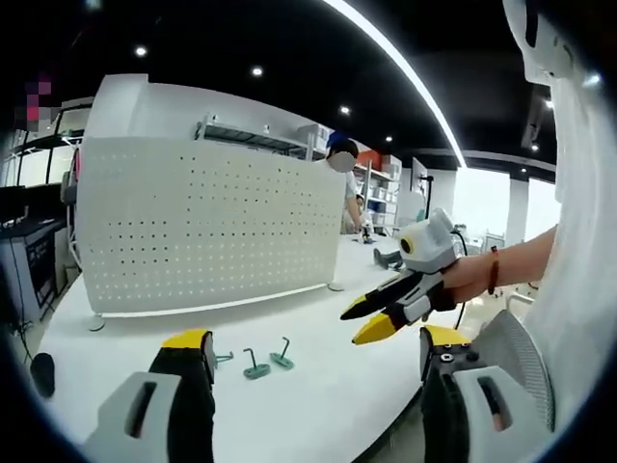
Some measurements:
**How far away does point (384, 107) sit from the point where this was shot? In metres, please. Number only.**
3.13

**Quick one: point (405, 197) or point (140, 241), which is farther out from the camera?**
point (405, 197)

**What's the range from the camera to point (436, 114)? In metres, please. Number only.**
2.26

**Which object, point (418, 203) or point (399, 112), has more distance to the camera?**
point (418, 203)

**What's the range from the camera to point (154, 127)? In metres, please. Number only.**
1.75

